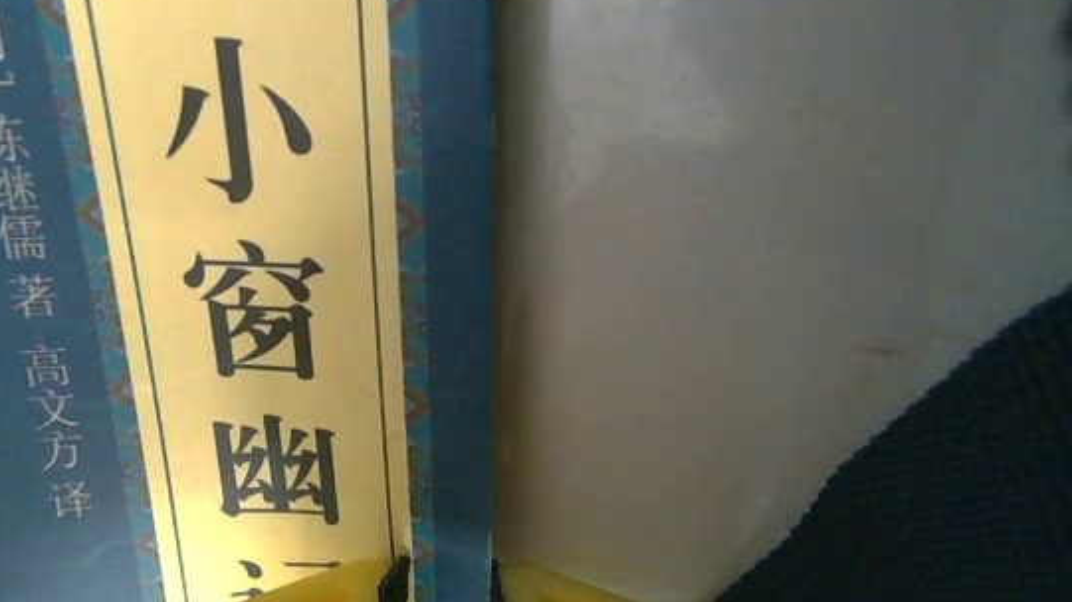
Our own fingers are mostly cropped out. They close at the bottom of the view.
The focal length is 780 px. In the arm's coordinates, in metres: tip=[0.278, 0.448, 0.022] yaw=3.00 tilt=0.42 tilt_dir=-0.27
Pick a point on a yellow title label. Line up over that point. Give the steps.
Yellow title label: pixel (250, 282)
Where the gripper would land: (445, 597)
Gap right in the image ≈ -0.015 m
Gap up in the image ≈ 0.042 m
Image right, in the arm's axes = (cos(yaw), sin(yaw)) = (cos(3.00), sin(3.00)) = (-0.990, 0.141)
Image up, in the arm's axes = (-sin(yaw), cos(yaw)) = (-0.141, -0.990)
Move = gap right × image right + gap up × image up = -0.015 × (-0.990, 0.141) + 0.042 × (-0.141, -0.990) = (0.009, -0.044) m
Target = tip + move = (0.278, 0.448) + (0.009, -0.044) = (0.287, 0.404) m
Distance to move = √(0.009² + (-0.044)²) = 0.045 m
Lined up before moving (within 0.02 m)? 0.045 ≥ 0.02, so no
